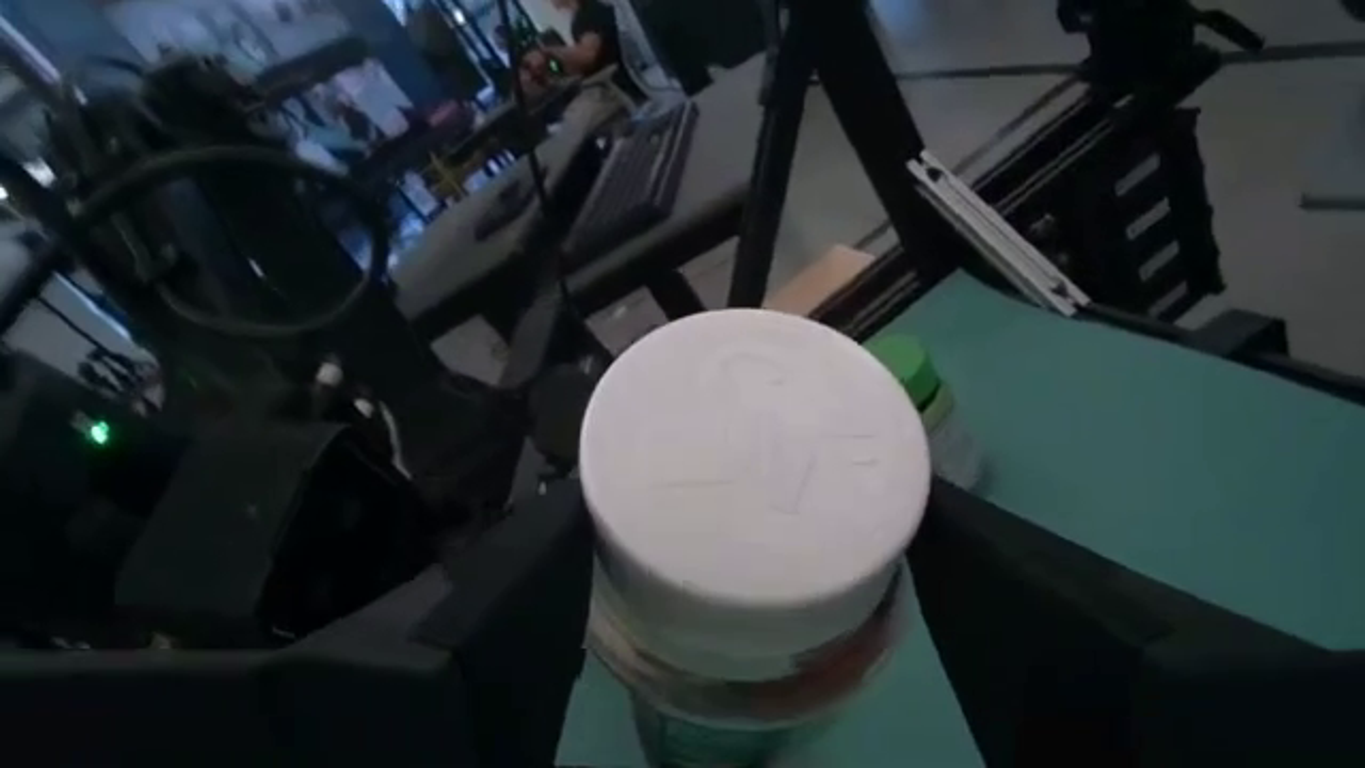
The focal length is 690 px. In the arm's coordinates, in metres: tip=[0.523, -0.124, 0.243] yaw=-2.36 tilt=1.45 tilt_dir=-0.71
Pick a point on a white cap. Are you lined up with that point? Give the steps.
White cap: at (756, 446)
Going straight down, the gripper lands at: (752, 509)
Gap right in the image: about 0.009 m
Gap up in the image: about -0.008 m (measured parallel to the ground, though from here the point appears above the landing spot)
Image right, in the arm's axes = (cos(yaw), sin(yaw)) = (cos(-2.36), sin(-2.36)) = (-0.710, -0.704)
Image up, in the arm's axes = (-sin(yaw), cos(yaw)) = (0.704, -0.710)
Move = gap right * image right + gap up * image up = 0.009 * (-0.710, -0.704) + (-0.008) * (0.704, -0.710) = (-0.012, -0.001) m
Target = tip + move = (0.523, -0.124) + (-0.012, -0.001) = (0.511, -0.125) m
Distance to move = sqrt((-0.012)^2 + (-0.001)^2) = 0.012 m
Lined up (within 0.02 m)? 0.012 < 0.02, so yes
